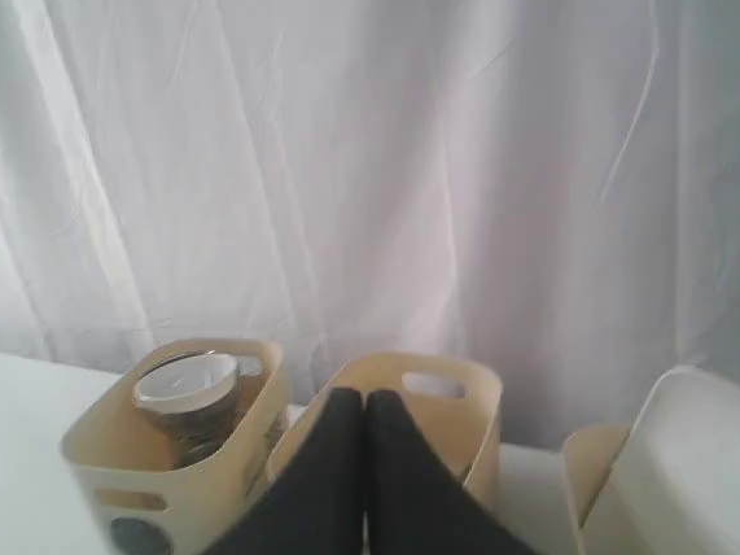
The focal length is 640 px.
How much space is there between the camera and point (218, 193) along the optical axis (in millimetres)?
877

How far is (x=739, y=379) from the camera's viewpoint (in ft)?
2.367

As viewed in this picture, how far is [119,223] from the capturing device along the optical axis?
97.2 cm

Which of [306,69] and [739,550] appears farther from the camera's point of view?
[306,69]

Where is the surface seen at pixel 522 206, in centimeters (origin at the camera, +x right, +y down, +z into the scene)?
(17.2, -8.0, 72.0)

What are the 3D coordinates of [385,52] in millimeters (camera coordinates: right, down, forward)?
(17, -249, 702)

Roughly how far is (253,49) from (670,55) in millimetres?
456

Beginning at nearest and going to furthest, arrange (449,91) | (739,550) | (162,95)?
1. (739,550)
2. (449,91)
3. (162,95)

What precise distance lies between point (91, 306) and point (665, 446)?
89.9cm

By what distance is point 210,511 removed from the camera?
63.8 centimetres

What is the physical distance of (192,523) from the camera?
2.081 feet

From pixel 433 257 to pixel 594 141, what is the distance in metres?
0.229

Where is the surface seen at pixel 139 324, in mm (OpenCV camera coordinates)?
(-380, 78, 1053)

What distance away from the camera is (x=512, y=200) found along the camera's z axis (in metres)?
0.721

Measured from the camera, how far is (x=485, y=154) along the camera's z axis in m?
0.710

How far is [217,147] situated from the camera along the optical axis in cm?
84.4

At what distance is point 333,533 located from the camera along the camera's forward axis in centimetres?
7.1

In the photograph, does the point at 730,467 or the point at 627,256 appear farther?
the point at 627,256

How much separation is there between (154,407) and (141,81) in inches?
17.13

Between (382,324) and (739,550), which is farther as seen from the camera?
(382,324)

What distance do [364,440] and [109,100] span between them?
0.901 meters

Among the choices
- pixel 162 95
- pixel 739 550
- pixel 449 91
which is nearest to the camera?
pixel 739 550

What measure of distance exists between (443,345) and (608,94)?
36.5cm
